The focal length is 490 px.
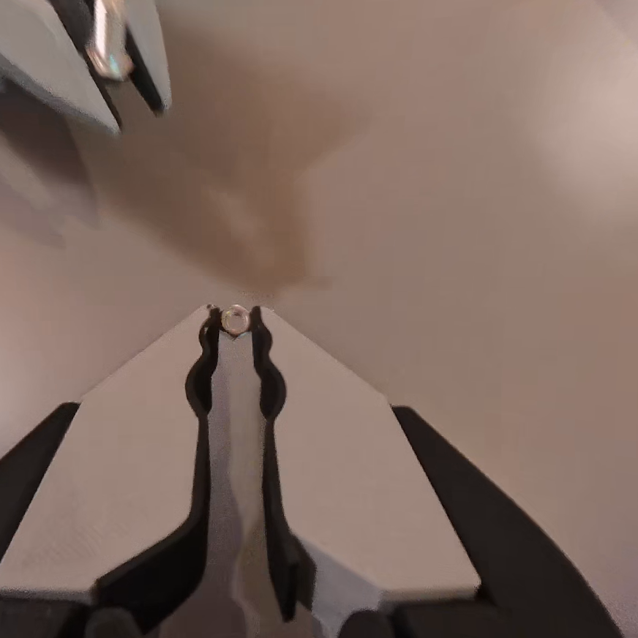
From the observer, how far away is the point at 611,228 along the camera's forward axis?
9.40 inches

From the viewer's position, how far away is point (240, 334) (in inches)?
7.13

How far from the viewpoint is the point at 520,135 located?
25.0cm

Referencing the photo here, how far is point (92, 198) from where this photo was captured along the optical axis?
194mm

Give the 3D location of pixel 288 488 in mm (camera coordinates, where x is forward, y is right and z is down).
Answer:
(76, -6, 27)

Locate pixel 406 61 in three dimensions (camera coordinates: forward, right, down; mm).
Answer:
(255, 36, -119)

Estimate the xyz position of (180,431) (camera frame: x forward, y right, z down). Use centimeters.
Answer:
(8.4, -2.6, 2.1)

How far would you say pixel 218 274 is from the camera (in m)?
0.19

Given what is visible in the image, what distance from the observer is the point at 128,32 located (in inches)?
4.68

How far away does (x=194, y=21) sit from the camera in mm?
240

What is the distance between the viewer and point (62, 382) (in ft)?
0.54

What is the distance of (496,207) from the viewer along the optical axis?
23.1 centimetres
